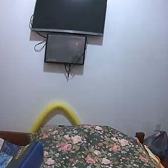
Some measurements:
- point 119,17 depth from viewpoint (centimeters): 161.4
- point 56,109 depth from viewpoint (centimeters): 164.2
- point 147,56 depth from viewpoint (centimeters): 170.6
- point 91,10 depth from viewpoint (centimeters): 150.9
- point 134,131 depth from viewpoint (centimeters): 182.1
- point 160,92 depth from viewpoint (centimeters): 178.7
